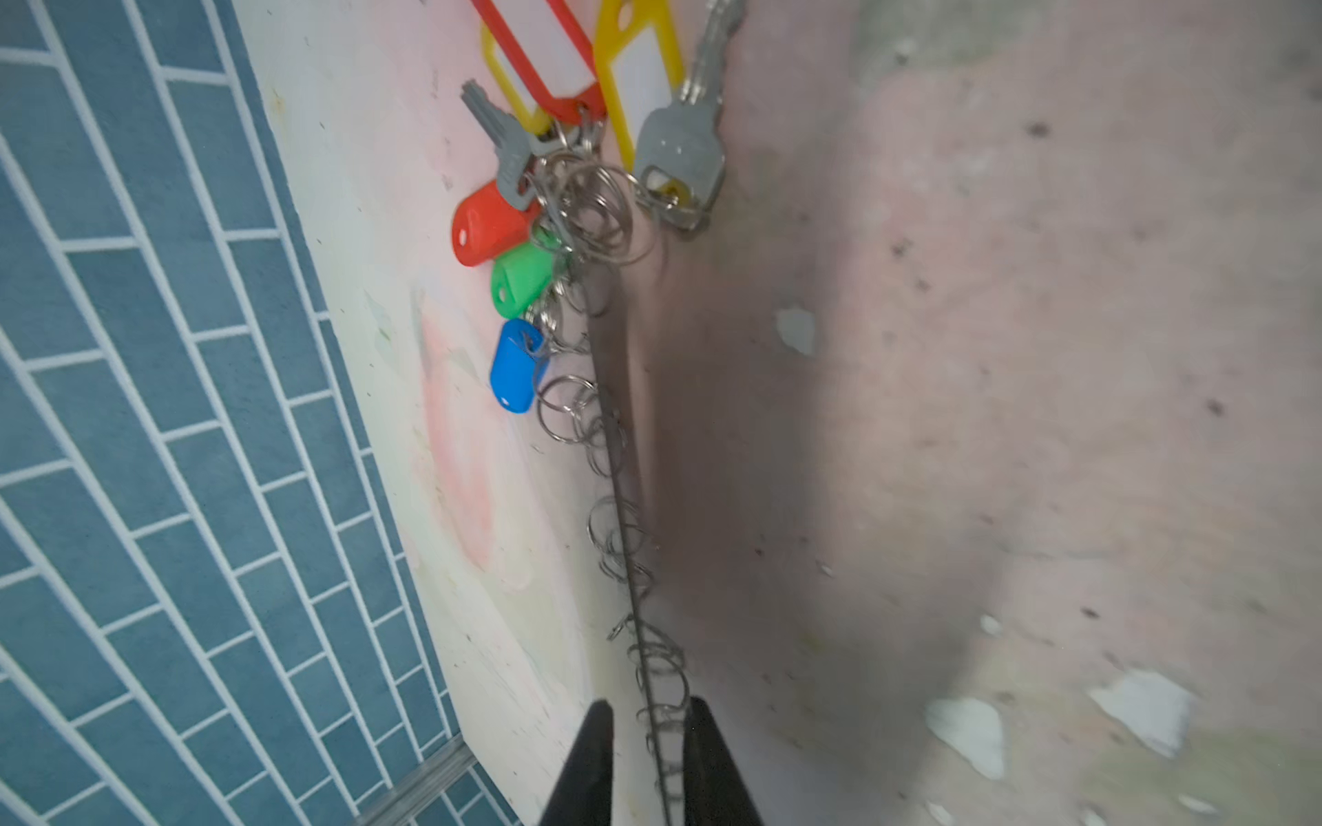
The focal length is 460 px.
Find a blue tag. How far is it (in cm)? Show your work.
Pixel: (520, 359)
Opposite edges: (507, 409), (531, 324)
Span in pixels = sqrt((531 - 507)^2 + (409 - 324)^2) = 88 px
True span: about 3.3 cm
Distance from the camera = focal length * true span / span in pixels = 460 * 3.3 / 88 = 17.2 cm
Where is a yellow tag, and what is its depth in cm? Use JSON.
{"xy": [635, 47], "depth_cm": 10.6}
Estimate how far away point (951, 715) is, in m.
0.112
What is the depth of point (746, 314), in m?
0.113
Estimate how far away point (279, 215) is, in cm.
35.8
